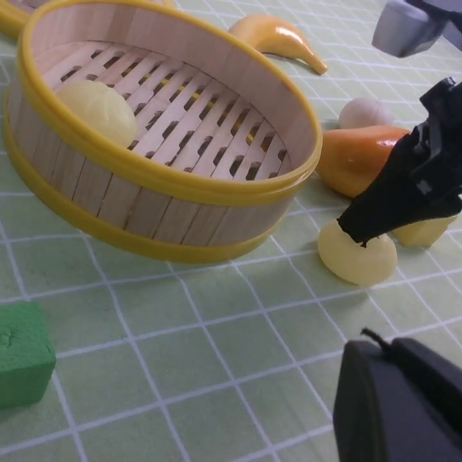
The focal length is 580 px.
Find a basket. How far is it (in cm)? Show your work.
Position in the image: (181, 196)
Opposite edges: (16, 68), (293, 195)
Size in pixels = sqrt((293 - 16)^2 + (195 - 68)^2) = 305 px
Actual size ≈ 18.8 cm
Distance from the camera = focal length * actual size / size in pixels = 580 * 18.8 / 305 = 35.8 cm
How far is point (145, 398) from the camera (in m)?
0.29
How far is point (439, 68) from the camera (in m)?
0.82
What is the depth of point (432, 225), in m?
0.45
